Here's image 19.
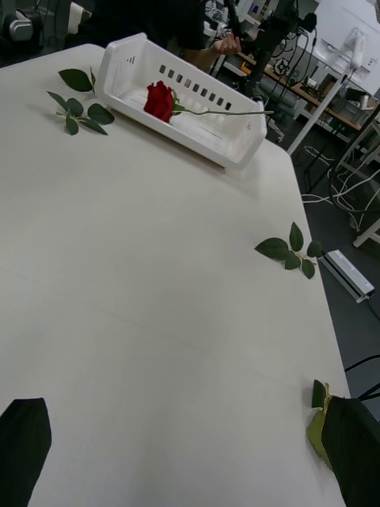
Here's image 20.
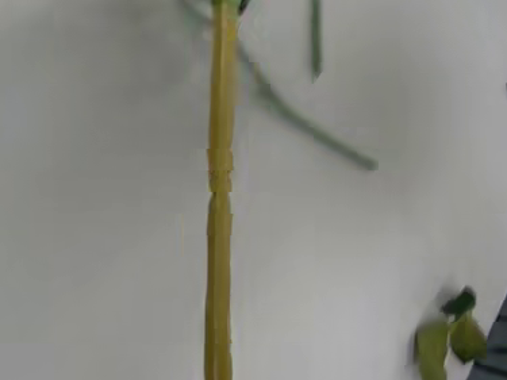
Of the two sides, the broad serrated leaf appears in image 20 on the right.
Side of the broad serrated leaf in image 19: left.
